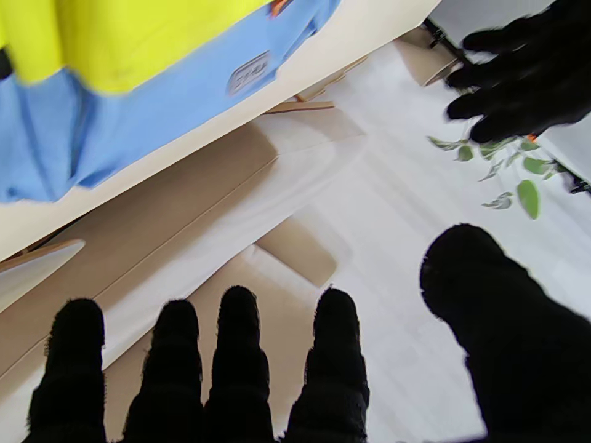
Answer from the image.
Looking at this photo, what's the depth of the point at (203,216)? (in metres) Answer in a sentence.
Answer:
The z-distance from the camera to the point at (203,216) is 0.510 metres.
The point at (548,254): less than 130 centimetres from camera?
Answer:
Yes.
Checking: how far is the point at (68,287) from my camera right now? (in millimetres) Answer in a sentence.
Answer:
The point at (68,287) has a depth from the camera of 426 millimetres.
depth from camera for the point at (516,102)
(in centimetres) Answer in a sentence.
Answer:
The camera sees the point at (516,102) at a depth of 24.0 centimetres.
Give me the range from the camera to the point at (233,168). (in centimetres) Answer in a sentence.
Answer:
Relative to the camera, the point at (233,168) sits at a depth of 56.4 centimetres.
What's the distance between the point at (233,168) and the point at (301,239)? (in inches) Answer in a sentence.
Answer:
A string stretched from the point at (233,168) to the point at (301,239) would measure 6.6 inches.
